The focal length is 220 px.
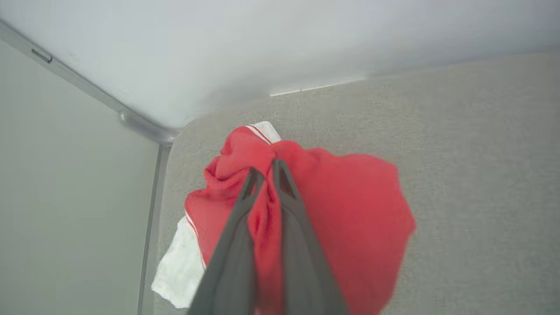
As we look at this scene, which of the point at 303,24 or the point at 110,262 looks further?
the point at 110,262

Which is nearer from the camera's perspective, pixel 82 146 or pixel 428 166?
pixel 428 166

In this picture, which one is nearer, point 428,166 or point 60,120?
point 428,166

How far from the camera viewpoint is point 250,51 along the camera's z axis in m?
0.452

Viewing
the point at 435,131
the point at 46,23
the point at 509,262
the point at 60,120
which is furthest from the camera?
the point at 60,120

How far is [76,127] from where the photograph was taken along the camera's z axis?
0.441m

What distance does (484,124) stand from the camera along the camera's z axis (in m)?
0.284

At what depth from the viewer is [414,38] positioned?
428mm

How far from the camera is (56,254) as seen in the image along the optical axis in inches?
14.93

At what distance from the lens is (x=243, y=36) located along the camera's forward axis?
0.416 meters

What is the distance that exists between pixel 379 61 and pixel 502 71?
22.1 centimetres

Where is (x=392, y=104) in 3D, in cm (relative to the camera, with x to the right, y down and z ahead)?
(17.6, -7.1, 32.4)

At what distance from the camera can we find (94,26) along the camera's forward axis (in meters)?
0.357

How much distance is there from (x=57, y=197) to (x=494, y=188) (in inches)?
28.19

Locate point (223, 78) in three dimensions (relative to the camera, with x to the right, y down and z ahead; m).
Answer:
(-0.128, -0.169, 0.504)

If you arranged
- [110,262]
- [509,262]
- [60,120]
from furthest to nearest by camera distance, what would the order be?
[110,262], [60,120], [509,262]

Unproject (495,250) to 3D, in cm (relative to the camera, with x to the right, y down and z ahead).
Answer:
(24.5, 11.2, 22.4)

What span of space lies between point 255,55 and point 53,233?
53.2cm

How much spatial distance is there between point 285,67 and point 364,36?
0.175 m

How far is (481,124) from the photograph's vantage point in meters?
0.285

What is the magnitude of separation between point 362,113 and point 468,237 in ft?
0.667

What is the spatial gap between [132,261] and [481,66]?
0.817 meters

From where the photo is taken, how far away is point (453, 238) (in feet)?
0.776
